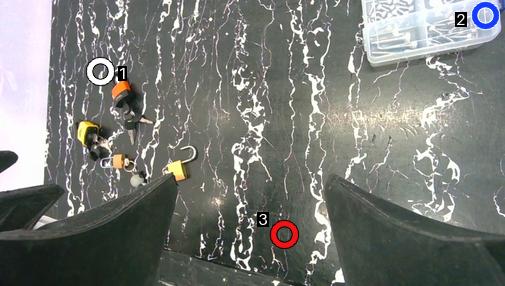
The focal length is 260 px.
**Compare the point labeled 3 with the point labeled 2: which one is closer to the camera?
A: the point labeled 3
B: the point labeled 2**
B

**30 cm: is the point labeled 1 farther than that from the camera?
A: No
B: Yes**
B

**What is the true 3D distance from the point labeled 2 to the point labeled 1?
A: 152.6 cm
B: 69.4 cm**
B

